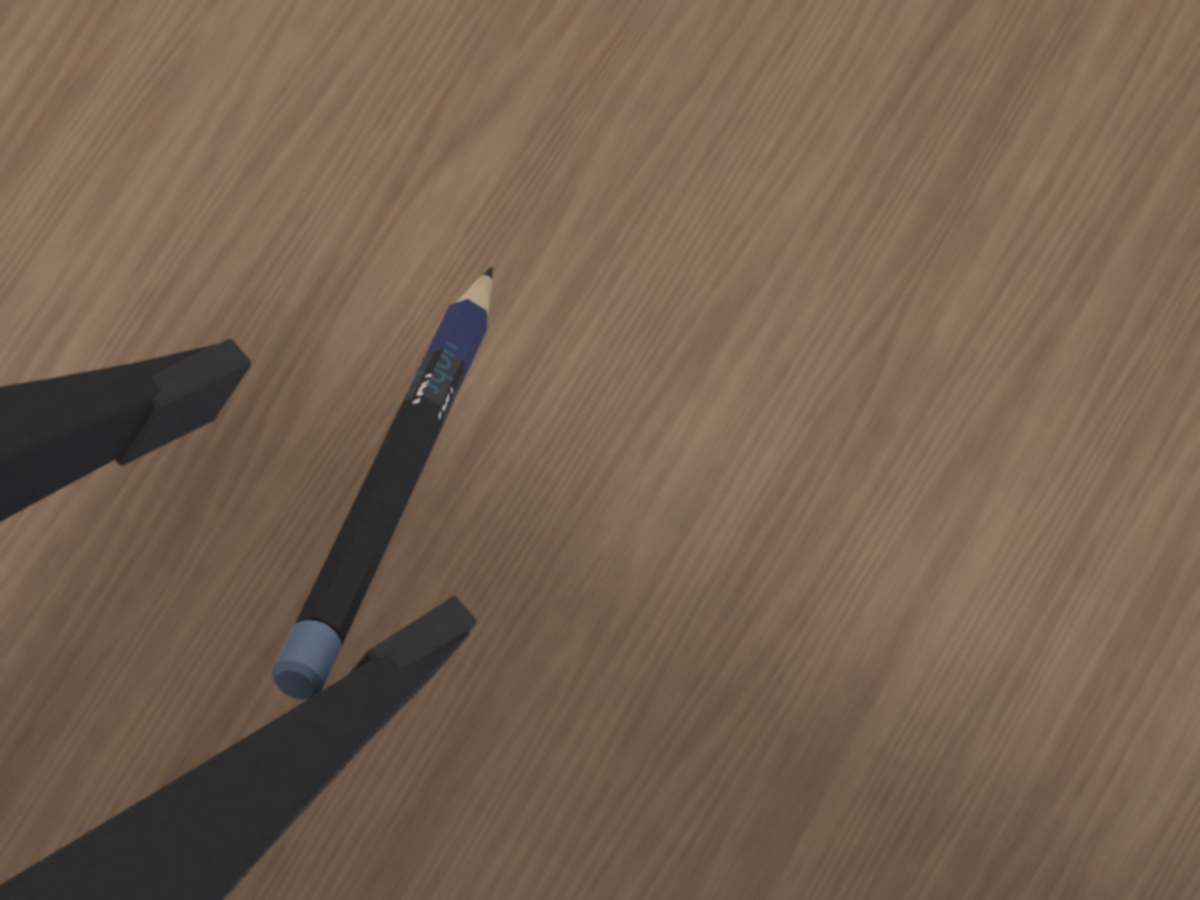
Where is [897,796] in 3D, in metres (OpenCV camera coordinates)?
(0.178, 0.207, 1.465)

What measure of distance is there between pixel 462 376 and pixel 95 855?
0.131 meters

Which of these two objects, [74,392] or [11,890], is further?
[74,392]

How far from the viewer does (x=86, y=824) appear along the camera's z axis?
1.460m

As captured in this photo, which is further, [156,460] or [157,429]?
[156,460]

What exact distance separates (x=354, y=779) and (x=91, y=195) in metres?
0.417

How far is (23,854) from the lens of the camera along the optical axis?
4.774 feet

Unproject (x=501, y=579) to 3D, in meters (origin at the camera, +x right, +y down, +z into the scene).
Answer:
(-0.060, 0.079, 1.503)

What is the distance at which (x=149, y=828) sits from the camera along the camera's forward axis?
30.8 cm

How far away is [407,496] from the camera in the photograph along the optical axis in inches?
15.18

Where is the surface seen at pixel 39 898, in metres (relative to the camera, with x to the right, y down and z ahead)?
(-0.067, 0.053, 0.291)

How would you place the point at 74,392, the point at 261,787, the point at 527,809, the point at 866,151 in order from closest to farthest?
the point at 261,787 → the point at 74,392 → the point at 527,809 → the point at 866,151

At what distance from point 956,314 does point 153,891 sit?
1.289 meters

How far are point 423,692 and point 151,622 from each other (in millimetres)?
172

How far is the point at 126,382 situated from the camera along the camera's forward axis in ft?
1.181

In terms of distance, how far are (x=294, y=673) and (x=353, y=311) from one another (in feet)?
3.977

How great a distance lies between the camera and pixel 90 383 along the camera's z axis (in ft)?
1.166

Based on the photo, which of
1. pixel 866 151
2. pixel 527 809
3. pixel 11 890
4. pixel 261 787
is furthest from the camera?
pixel 866 151

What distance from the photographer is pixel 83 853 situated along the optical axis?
299 mm

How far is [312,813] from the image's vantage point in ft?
4.796

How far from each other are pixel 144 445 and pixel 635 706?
44.27 inches

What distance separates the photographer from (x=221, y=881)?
310 millimetres
